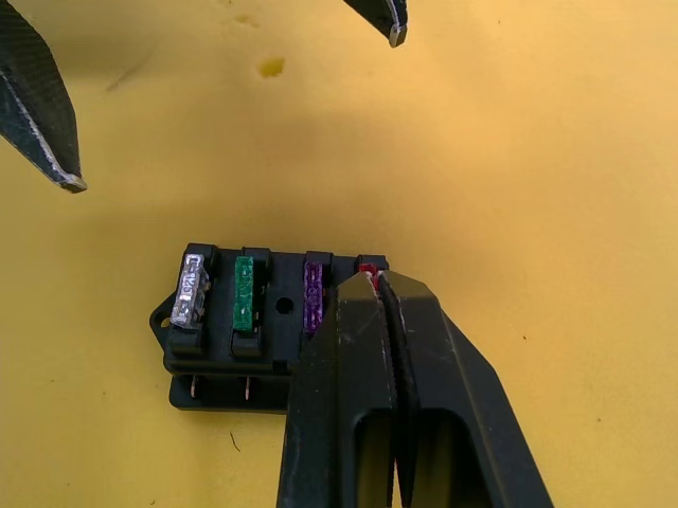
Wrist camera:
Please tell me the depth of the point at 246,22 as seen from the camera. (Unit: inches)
It's 8 in away.
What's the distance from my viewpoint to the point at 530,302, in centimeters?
About 14 cm from the camera.
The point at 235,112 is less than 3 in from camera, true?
no
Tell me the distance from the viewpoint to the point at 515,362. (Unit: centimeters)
Somewhere near 13 cm.
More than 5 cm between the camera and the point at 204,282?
yes
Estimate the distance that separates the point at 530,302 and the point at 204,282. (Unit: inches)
I get 4 in.
